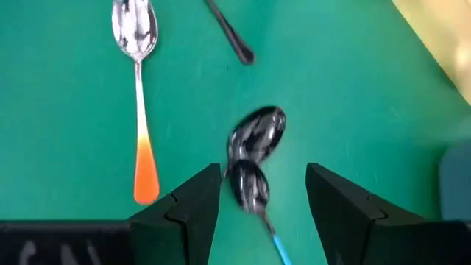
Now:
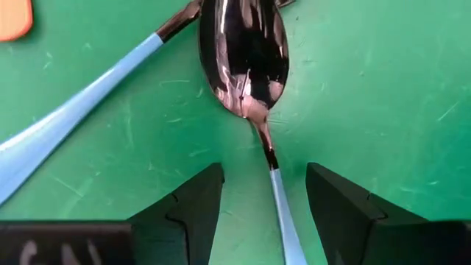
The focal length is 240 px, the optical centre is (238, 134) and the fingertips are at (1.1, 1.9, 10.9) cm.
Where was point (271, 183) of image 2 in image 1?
[274, 243]
